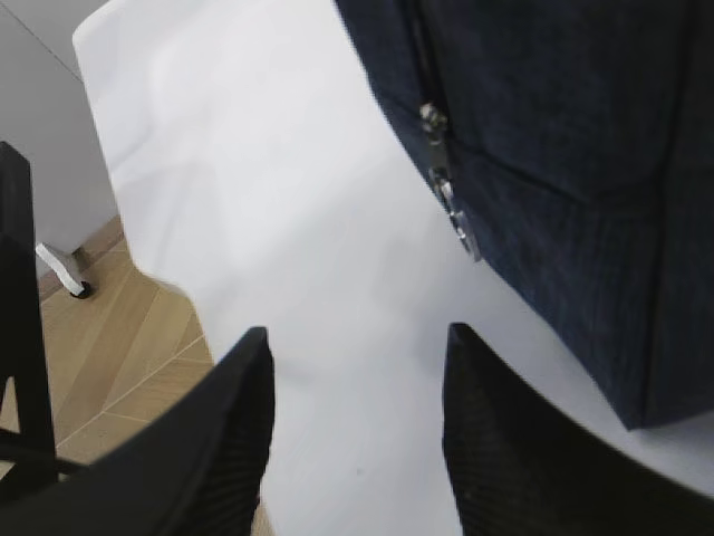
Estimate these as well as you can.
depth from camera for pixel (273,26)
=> About 41.0 centimeters.
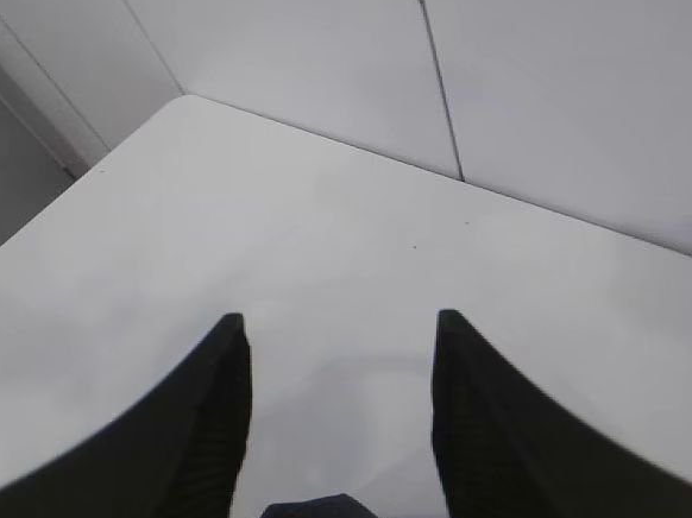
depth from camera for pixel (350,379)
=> About 40.8 centimeters.
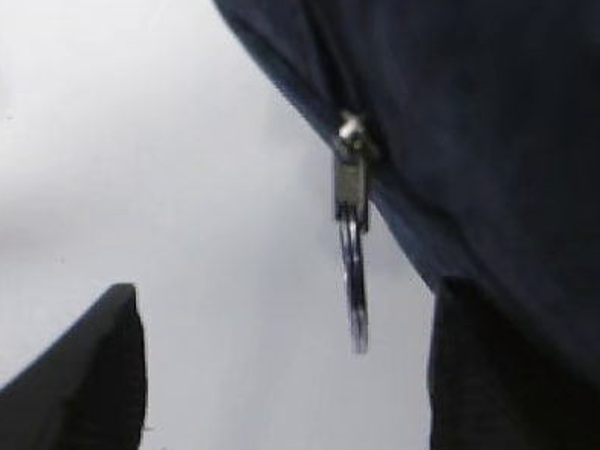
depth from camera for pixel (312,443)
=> About 17.7 centimeters.
